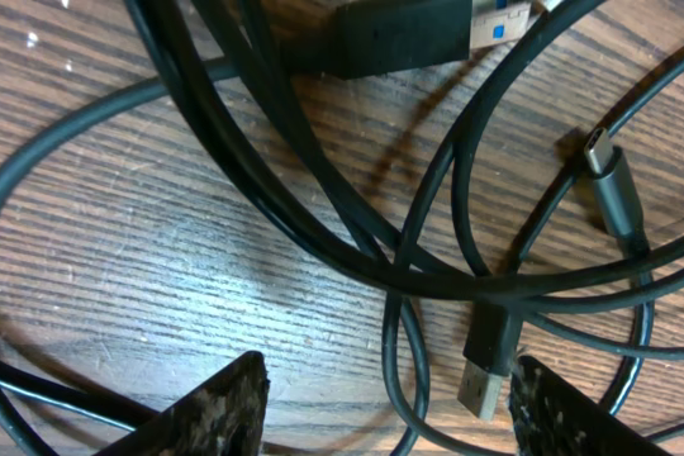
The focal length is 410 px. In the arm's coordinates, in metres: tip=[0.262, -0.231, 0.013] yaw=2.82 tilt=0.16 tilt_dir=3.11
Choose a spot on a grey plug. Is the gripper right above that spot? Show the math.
Grey plug: pixel (612, 184)
Where the gripper would land: (377, 320)
Gap right in the picture ≈ 0.054 m
Gap up in the picture ≈ 0.041 m
Picture right, in the arm's axes = (cos(yaw), sin(yaw)) = (cos(2.82), sin(2.82)) = (-0.949, 0.316)
Picture up, in the arm's axes = (-sin(yaw), cos(yaw)) = (-0.316, -0.949)
Move = gap right * picture right + gap up * picture up = 0.054 * (-0.949, 0.316) + 0.041 * (-0.316, -0.949) = (-0.064, -0.022) m
Target = tip + move = (0.262, -0.231) + (-0.064, -0.022) = (0.198, -0.253) m
Distance to move = sqrt((-0.064)^2 + (-0.022)^2) = 0.068 m
Lined up (within 0.02 m)? 0.068 >= 0.02, so no
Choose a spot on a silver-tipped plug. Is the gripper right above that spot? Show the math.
Silver-tipped plug: pixel (490, 361)
Where the gripper would land: (377, 320)
Gap right in the picture ≈ 0.026 m
Gap up in the picture ≈ -0.002 m
Picture right, in the arm's axes = (cos(yaw), sin(yaw)) = (cos(2.82), sin(2.82)) = (-0.949, 0.316)
Picture up, in the arm's axes = (-sin(yaw), cos(yaw)) = (-0.316, -0.949)
Move = gap right * picture right + gap up * picture up = 0.026 * (-0.949, 0.316) + (-0.002) * (-0.316, -0.949) = (-0.024, 0.010) m
Target = tip + move = (0.262, -0.231) + (-0.024, 0.010) = (0.238, -0.221) m
Distance to move = sqrt((-0.024)^2 + 0.010^2) = 0.026 m
Lined up (within 0.02 m)? 0.026 >= 0.02, so no
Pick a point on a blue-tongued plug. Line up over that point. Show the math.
Blue-tongued plug: pixel (405, 32)
Where the gripper would land: (377, 320)
Gap right in the picture ≈ 0.004 m
Gap up in the picture ≈ 0.072 m
Picture right, in the arm's axes = (cos(yaw), sin(yaw)) = (cos(2.82), sin(2.82)) = (-0.949, 0.316)
Picture up, in the arm's axes = (-sin(yaw), cos(yaw)) = (-0.316, -0.949)
Move = gap right * picture right + gap up * picture up = 0.004 * (-0.949, 0.316) + 0.072 * (-0.316, -0.949) = (-0.027, -0.067) m
Target = tip + move = (0.262, -0.231) + (-0.027, -0.067) = (0.235, -0.298) m
Distance to move = sqrt((-0.027)^2 + (-0.067)^2) = 0.072 m
Lined up already (within 0.02 m)? 0.072 >= 0.02, so no
